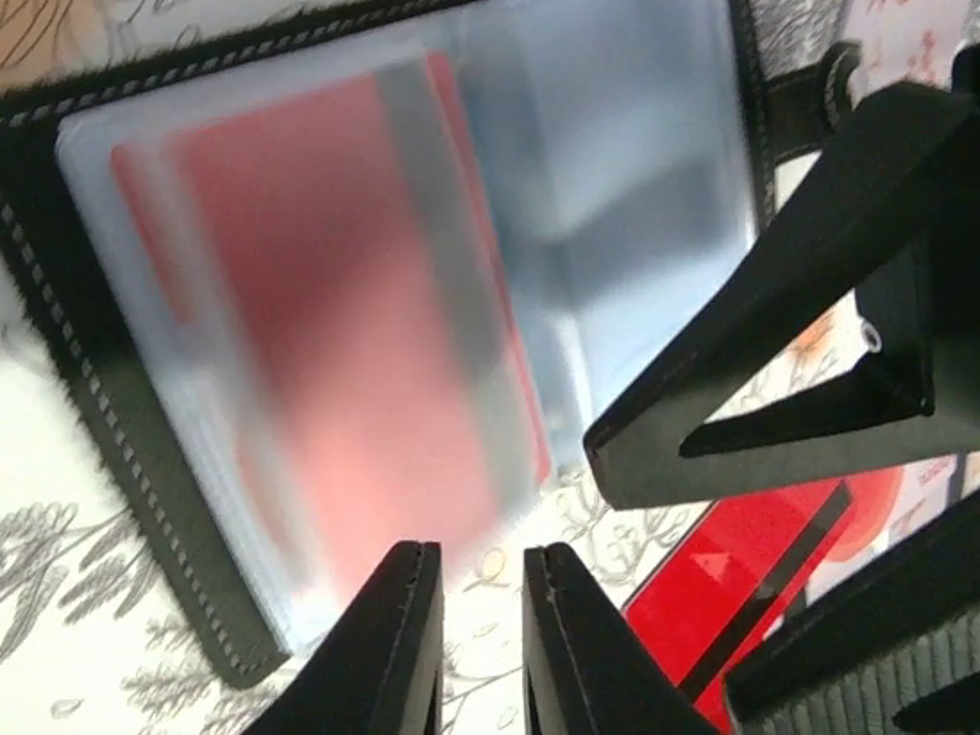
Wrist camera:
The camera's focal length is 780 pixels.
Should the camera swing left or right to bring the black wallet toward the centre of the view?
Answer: left
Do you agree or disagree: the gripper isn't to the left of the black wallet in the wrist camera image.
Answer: agree
